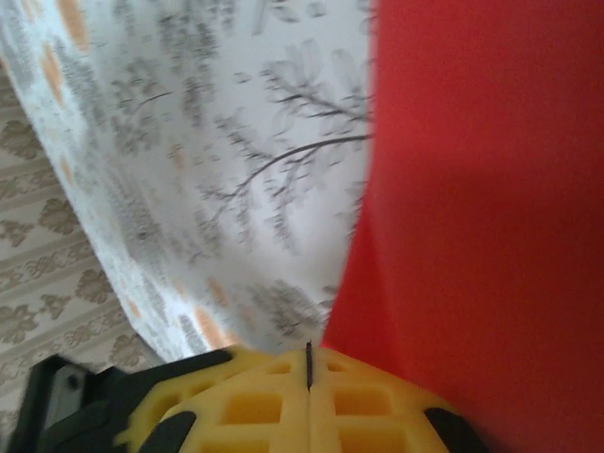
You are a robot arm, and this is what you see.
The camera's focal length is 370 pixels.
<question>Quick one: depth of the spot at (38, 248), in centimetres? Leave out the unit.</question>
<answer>63.6</answer>
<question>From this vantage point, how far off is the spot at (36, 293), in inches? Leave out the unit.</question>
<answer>25.0</answer>
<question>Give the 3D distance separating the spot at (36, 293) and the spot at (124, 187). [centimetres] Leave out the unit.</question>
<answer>53.4</answer>
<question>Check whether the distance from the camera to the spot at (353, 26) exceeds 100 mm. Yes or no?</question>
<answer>no</answer>
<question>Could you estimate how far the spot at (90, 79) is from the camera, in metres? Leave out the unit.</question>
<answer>0.208</answer>
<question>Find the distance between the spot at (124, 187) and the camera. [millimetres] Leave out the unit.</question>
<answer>252</answer>
